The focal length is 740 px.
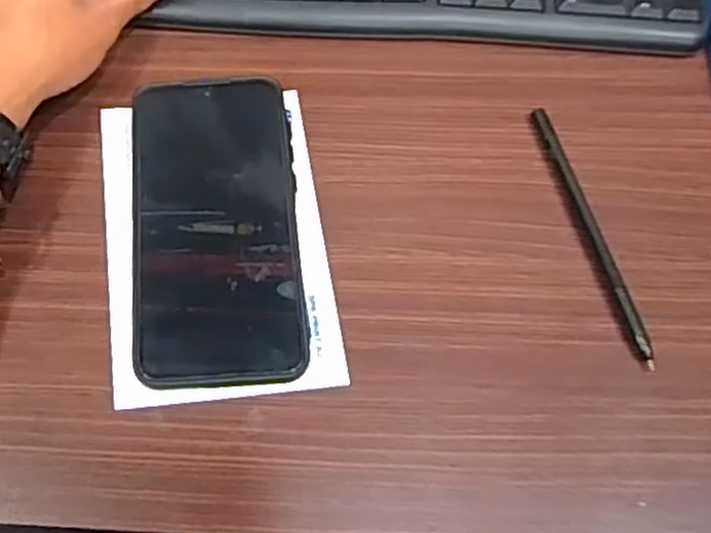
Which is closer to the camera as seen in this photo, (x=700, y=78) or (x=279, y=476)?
(x=279, y=476)

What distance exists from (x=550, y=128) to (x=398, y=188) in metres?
0.086

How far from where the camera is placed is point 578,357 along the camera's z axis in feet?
1.202

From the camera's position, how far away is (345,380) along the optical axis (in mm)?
343

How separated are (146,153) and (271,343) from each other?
0.119m

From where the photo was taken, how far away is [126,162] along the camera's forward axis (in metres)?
0.362

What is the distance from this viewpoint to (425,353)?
13.98 inches

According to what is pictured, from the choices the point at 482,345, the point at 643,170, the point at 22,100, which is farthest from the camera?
the point at 643,170

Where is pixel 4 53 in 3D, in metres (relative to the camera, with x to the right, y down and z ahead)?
(-0.165, -0.101, 0.320)

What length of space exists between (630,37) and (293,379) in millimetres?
266

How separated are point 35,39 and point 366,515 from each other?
0.873 feet

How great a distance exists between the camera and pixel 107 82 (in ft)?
1.276

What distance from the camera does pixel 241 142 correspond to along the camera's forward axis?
369mm

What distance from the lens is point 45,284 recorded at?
0.341 metres

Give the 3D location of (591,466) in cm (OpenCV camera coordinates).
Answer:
(9.8, 8.5, 34.5)

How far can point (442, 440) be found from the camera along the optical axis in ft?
1.117

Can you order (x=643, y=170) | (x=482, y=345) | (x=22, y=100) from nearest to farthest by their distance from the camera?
(x=22, y=100) < (x=482, y=345) < (x=643, y=170)

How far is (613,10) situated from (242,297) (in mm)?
261

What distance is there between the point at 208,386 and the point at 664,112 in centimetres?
28.4

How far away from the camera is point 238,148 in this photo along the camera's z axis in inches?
14.51

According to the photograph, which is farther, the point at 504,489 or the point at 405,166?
the point at 405,166

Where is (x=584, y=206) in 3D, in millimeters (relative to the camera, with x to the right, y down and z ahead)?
(110, -30, 392)
